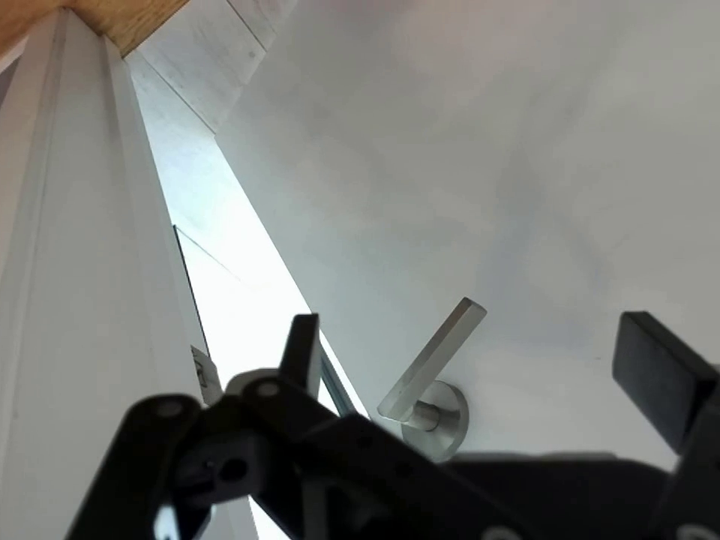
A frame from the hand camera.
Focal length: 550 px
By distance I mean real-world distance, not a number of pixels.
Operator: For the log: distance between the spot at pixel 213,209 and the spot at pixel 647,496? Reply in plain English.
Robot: The spot at pixel 213,209 and the spot at pixel 647,496 sit about 133.0 centimetres from each other.
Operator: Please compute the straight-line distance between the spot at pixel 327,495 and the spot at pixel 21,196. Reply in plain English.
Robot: The real-world distance between the spot at pixel 327,495 and the spot at pixel 21,196 is approximately 32.3 centimetres.
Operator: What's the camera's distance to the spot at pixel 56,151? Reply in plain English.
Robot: The camera is separated from the spot at pixel 56,151 by 43.1 centimetres.
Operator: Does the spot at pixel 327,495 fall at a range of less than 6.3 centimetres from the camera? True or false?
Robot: false
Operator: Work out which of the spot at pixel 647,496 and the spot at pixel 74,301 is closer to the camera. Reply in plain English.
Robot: Weighing the spot at pixel 647,496 against the spot at pixel 74,301 for camera distance, the nearer is the spot at pixel 647,496.
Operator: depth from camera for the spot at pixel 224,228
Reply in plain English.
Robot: The spot at pixel 224,228 has a depth from the camera of 137.5 centimetres.
